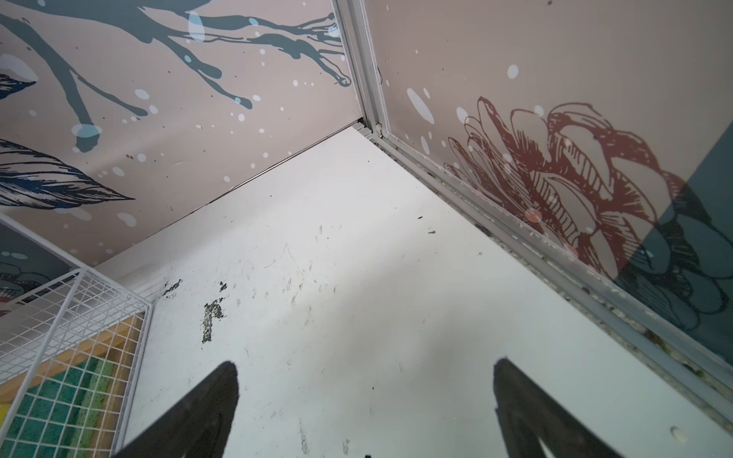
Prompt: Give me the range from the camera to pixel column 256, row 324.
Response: About 258 mm

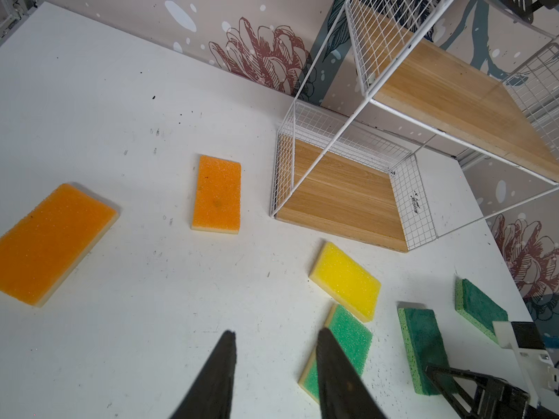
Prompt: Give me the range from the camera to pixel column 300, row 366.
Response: About 320 mm

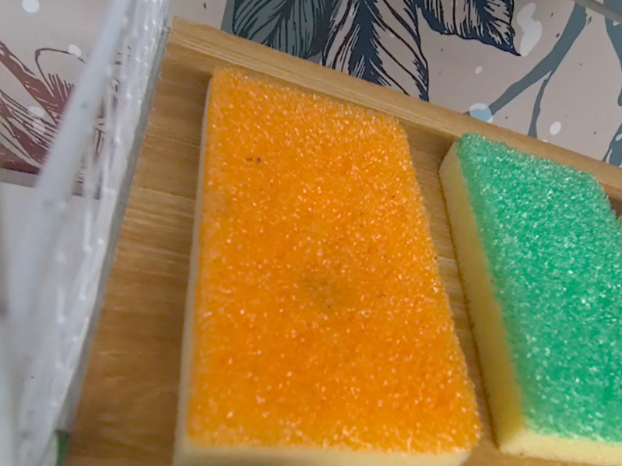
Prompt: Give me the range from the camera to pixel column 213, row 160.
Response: About 149 mm

